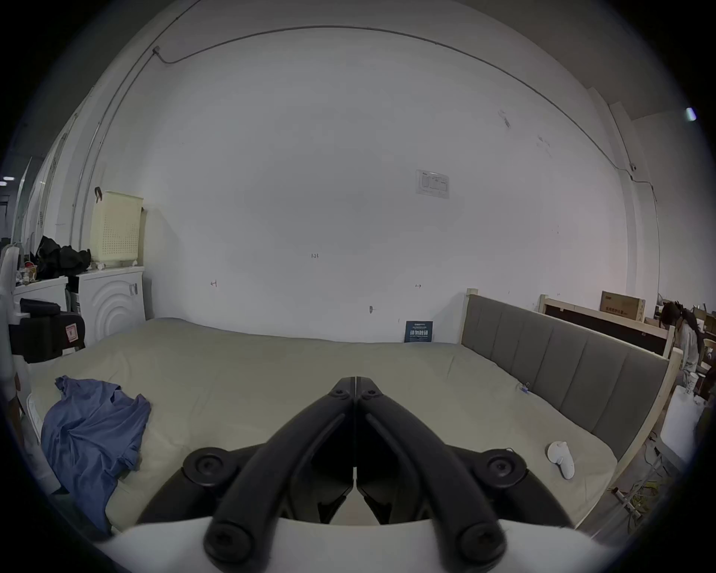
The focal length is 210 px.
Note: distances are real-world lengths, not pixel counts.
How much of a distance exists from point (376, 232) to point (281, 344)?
79.3cm

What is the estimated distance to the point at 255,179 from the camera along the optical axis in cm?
106.5

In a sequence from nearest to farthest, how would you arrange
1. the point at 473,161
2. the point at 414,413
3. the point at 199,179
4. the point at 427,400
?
the point at 414,413 < the point at 427,400 < the point at 199,179 < the point at 473,161

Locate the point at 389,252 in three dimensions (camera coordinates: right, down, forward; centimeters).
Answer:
(17.8, -19.6, 118.6)

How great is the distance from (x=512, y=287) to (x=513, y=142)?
3.997 ft

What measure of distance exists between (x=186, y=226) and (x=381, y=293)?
1339 mm

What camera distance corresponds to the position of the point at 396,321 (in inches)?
48.56

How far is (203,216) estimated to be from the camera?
1.059 metres

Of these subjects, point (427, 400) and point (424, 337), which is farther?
point (424, 337)

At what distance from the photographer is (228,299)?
44.48 inches

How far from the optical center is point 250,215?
42.94 inches

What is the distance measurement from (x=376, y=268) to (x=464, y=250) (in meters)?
0.585

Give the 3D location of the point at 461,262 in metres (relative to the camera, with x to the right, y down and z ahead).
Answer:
(0.649, -0.152, 1.231)

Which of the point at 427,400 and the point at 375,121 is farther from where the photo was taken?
the point at 375,121

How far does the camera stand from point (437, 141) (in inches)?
44.31

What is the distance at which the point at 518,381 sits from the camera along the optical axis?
2.063ft

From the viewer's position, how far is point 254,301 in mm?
1145

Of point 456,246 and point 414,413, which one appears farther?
point 456,246

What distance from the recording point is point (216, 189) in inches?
41.11

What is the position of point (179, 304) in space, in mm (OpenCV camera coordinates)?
(-1211, 120, 1098)

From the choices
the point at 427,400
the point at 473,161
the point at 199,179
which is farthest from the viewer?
the point at 473,161

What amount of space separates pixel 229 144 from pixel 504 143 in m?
2.013

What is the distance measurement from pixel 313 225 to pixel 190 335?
3.044 ft
